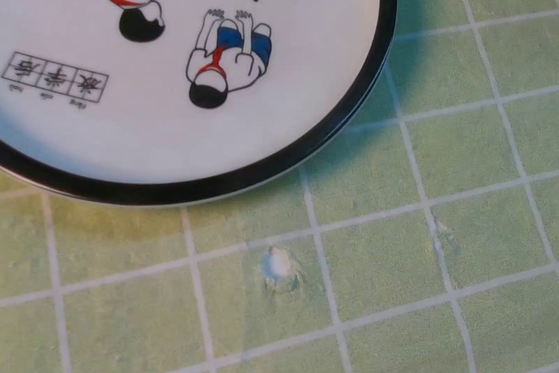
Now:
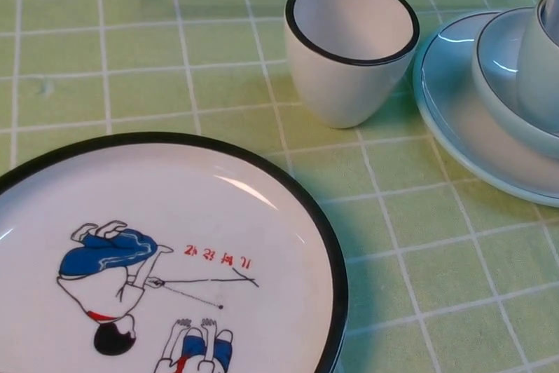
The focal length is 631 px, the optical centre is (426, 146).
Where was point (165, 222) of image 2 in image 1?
out of view
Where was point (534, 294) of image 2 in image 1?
out of view
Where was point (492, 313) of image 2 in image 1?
[554, 25]
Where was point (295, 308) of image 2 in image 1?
[337, 5]
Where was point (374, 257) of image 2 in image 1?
out of view
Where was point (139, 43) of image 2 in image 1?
out of view
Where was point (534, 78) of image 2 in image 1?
out of view
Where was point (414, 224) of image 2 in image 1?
out of view
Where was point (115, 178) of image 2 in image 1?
out of view
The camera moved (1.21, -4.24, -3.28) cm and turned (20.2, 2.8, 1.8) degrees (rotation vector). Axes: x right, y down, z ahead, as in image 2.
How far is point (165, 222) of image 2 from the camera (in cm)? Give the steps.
In image 1: out of view, so can't triangulate
Depth ≈ 34.1 cm
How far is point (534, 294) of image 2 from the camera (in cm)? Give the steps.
In image 1: out of view, so can't triangulate
Depth ≈ 37.5 cm
